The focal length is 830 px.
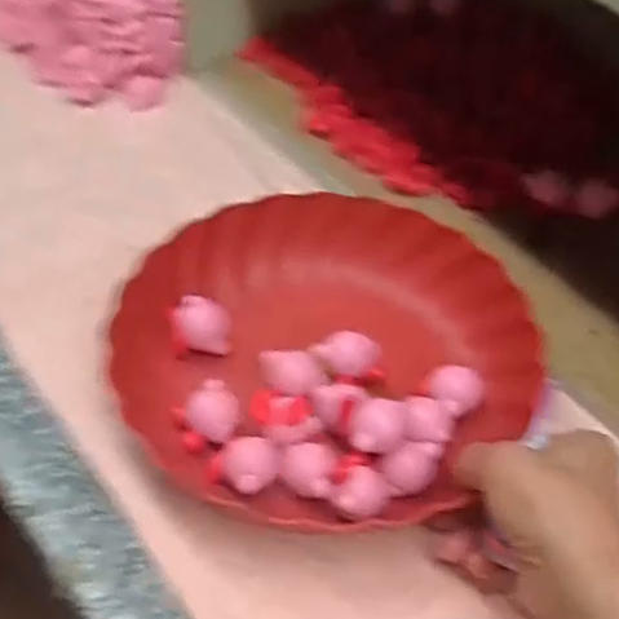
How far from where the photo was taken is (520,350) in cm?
50.0

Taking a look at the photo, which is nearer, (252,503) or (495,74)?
(252,503)

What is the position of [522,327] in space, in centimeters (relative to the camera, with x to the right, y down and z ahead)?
(12.9, 1.1, 50.1)

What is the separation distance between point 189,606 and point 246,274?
0.229 m

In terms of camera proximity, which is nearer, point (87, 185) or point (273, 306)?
point (273, 306)

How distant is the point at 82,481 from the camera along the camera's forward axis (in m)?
0.462

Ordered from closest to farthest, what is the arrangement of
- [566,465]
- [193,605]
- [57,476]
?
[566,465], [193,605], [57,476]

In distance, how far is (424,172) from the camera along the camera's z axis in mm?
639

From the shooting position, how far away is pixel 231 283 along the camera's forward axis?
0.556 metres

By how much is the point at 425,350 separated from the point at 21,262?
28.8 centimetres

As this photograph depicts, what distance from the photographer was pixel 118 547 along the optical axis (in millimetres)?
437

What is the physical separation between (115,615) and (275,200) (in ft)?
0.923

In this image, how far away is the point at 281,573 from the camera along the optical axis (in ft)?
1.369

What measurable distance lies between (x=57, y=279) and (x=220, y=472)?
0.218 metres

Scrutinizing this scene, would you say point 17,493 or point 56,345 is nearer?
point 17,493

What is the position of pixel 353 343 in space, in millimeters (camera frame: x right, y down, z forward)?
(27, 21, 502)

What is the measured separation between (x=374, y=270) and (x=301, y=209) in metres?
0.062

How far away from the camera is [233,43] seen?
724mm

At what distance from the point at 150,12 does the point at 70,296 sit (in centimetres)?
29.2

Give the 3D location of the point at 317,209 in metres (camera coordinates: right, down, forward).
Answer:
(0.005, -0.064, 0.558)

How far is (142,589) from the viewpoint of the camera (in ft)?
1.369

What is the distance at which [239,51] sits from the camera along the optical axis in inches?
28.69

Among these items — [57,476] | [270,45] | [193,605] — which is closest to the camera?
[193,605]
